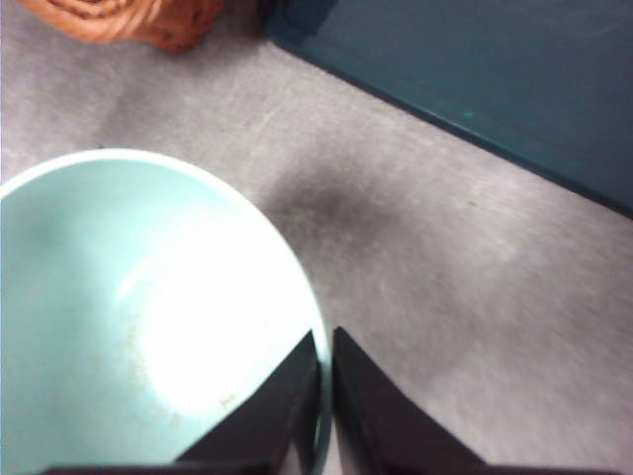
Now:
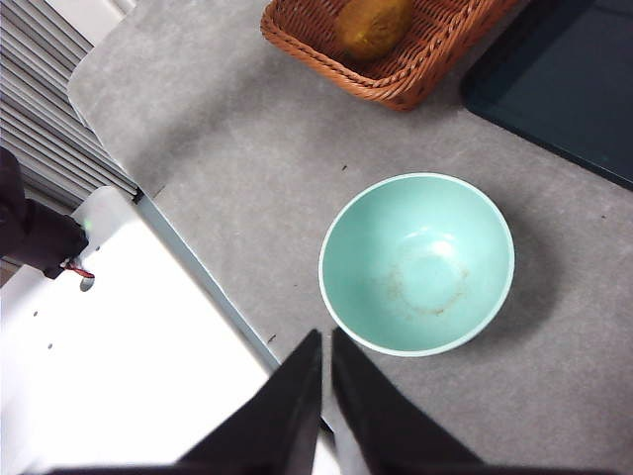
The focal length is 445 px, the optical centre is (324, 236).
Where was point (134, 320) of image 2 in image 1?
out of view
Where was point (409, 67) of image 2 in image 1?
out of view
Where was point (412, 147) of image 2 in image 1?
[200, 111]
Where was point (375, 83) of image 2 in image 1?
[94, 10]
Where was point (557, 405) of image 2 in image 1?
out of view
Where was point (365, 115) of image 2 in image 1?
[123, 59]
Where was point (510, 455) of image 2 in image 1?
out of view
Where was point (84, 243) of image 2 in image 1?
out of view
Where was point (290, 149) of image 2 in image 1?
[12, 126]
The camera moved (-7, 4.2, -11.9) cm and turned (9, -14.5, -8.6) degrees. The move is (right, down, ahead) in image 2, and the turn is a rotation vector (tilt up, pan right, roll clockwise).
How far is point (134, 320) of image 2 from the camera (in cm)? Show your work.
Match in image 1: out of view, so can't triangulate
Estimated depth: about 41.2 cm
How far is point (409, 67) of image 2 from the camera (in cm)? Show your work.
Match in image 1: out of view, so can't triangulate
Estimated depth: about 32.5 cm
